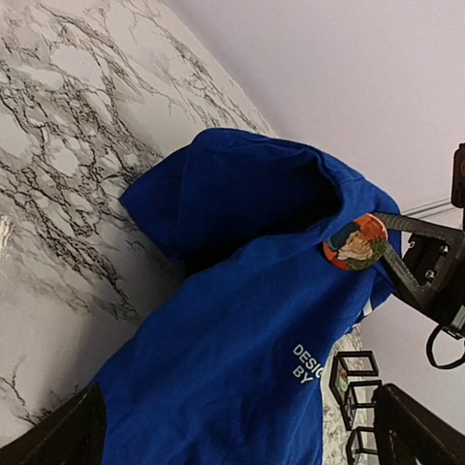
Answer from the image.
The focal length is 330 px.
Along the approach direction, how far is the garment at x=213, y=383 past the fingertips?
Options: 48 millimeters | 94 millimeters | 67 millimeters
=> 67 millimeters
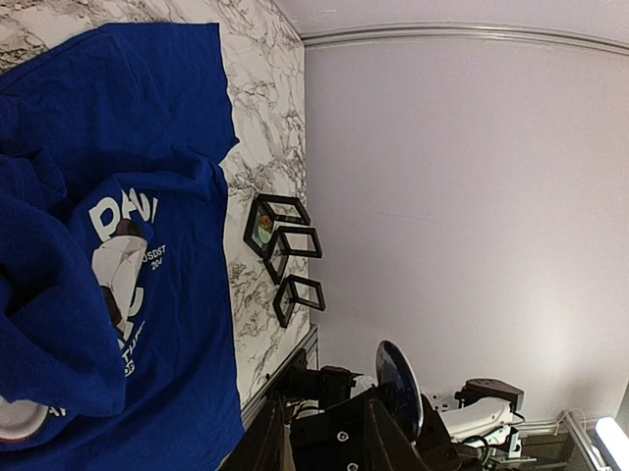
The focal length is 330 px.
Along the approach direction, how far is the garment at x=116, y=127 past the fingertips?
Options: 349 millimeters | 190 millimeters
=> 190 millimeters
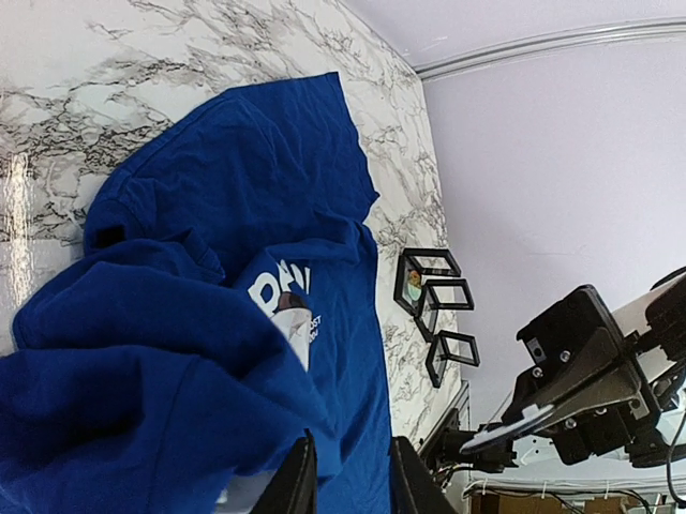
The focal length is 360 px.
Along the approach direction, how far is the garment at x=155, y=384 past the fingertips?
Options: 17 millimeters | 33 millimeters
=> 33 millimeters
